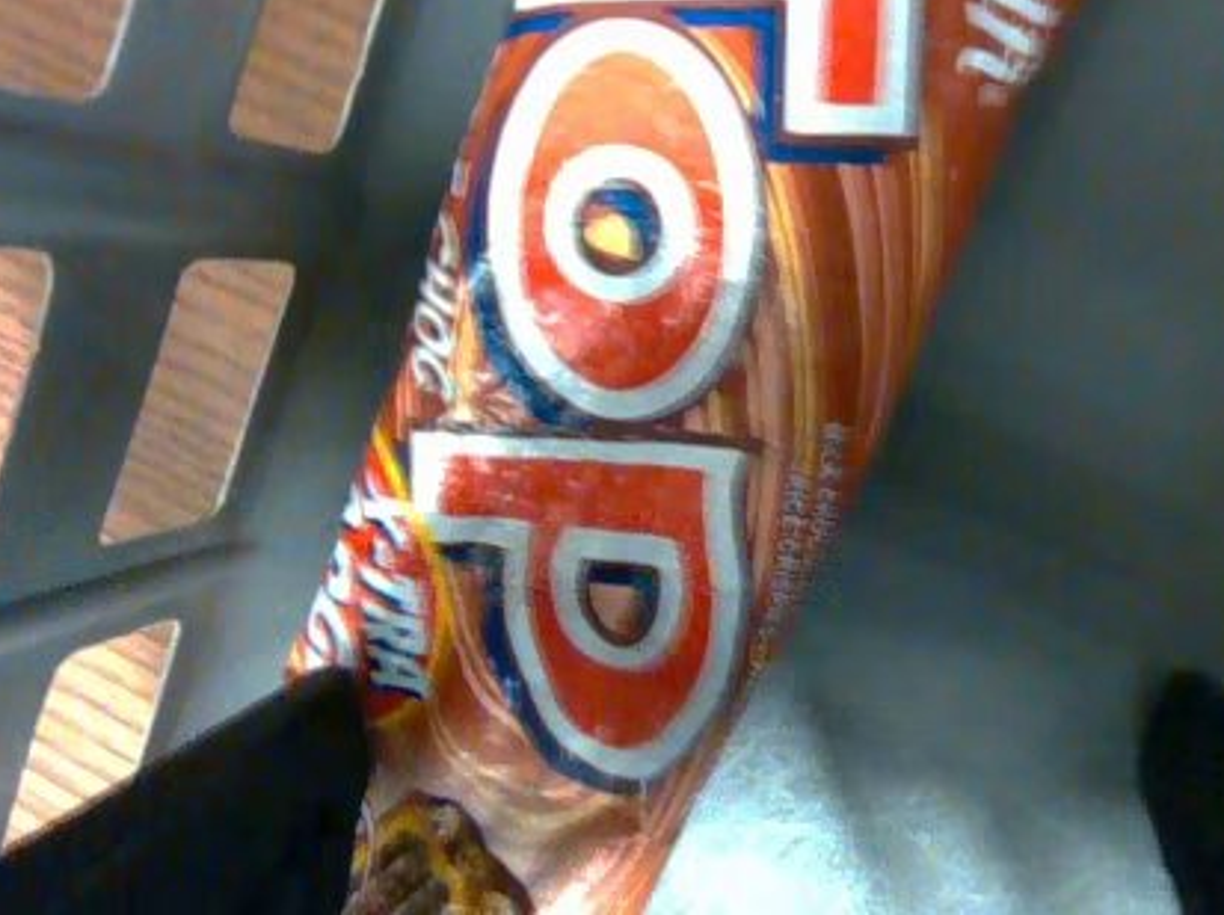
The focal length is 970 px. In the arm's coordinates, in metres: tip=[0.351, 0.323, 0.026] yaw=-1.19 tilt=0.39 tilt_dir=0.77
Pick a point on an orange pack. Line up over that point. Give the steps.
Orange pack: at (795, 7)
Spot straight below the gripper: (745, 724)
Offset right in the picture ≈ 0.005 m
Offset up in the picture ≈ 0.066 m
Picture right, in the arm's axes = (cos(yaw), sin(yaw)) = (cos(-1.19), sin(-1.19)) = (0.372, -0.928)
Picture up, in the arm's axes = (-sin(yaw), cos(yaw)) = (0.928, 0.372)
Move = offset right × picture right + offset up × picture up = 0.005 × (0.372, -0.928) + 0.066 × (0.928, 0.372) = (0.063, 0.020) m
Goal = tip + move = (0.351, 0.323) + (0.063, 0.020) = (0.414, 0.343) m
Length of the move = √(0.063² + 0.020²) = 0.066 m
Already lined up (within 0.02 m)? 0.066 ≥ 0.02, so no
